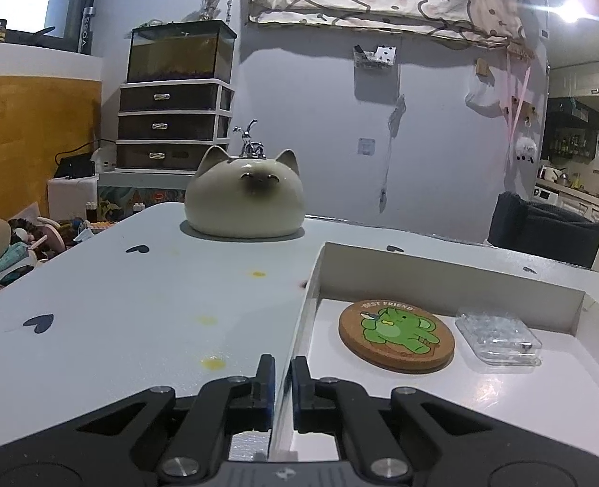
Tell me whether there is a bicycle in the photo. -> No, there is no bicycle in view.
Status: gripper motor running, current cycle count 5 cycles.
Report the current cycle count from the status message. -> 5 cycles
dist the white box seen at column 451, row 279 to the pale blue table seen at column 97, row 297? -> Close to 34 cm.
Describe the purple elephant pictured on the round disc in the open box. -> The cartoon animal on the round disc is green, not purple.
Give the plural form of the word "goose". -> The plural of "goose" is "geese".
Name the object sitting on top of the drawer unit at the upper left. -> It is a glass tank that looks like an aquarium.
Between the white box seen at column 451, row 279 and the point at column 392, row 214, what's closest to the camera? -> The white box seen at column 451, row 279 is nearer.
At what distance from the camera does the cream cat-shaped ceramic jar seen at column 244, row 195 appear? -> The depth is 46 cm.
